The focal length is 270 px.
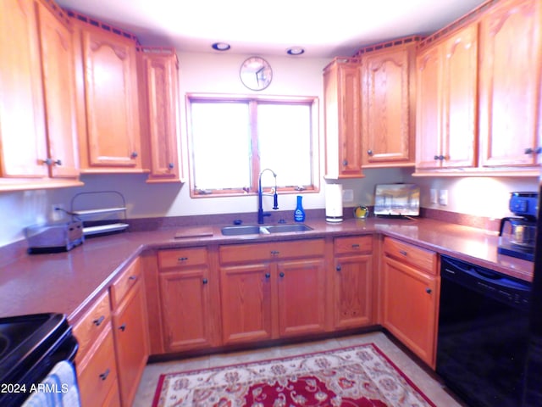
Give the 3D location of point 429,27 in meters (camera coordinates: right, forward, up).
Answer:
(1.23, 2.07, 1.36)

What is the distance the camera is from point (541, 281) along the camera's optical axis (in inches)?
27.3

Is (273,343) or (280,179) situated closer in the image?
(273,343)

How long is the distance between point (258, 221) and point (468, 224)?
1.69 m

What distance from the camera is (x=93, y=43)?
1757 mm

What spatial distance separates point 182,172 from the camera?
2217mm

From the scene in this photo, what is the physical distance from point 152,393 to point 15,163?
151 centimetres

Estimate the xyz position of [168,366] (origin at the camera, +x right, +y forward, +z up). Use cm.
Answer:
(-74, 193, -118)

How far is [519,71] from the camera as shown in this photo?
141 centimetres

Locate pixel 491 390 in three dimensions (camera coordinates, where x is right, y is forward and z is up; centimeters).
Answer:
(108, 131, -92)

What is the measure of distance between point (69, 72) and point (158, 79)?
1.80ft

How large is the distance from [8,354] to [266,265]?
58.8 inches

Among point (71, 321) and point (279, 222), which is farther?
point (279, 222)

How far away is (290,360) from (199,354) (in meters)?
0.69

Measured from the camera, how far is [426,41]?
80.4 inches

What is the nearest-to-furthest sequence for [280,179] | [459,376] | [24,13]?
[24,13] < [459,376] < [280,179]

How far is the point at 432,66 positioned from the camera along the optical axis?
6.48 ft

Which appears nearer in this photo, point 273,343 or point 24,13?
point 24,13

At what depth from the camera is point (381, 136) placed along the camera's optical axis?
228 cm

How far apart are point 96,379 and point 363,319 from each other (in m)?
1.87

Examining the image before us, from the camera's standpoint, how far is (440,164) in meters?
1.94

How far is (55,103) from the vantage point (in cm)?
148

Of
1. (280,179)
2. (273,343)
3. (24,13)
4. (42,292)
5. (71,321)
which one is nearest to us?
(71,321)
